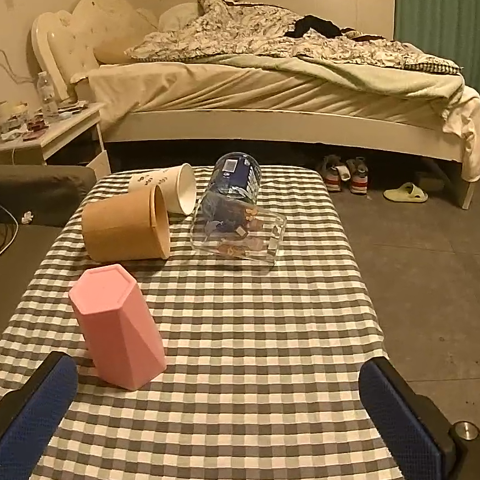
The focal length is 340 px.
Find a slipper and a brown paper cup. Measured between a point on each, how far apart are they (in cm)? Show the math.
Slipper: pixel (407, 193), depth ≈ 144.8 cm
Brown paper cup: pixel (123, 228), depth ≈ 35.0 cm
Offset across the image ≈ 105.3 cm
Depth offset = 144.8 - 35.0 = 109.8 cm
Total distance = √(offset across the image² + depth offset²) = √(105.3² + 109.8²) = 152.1 cm
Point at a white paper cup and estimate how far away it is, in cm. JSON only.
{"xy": [175, 183], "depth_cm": 43.0}
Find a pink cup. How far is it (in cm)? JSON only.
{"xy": [123, 339], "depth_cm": 23.5}
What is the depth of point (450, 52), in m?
2.042
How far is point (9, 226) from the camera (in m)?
0.860
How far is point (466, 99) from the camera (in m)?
1.067
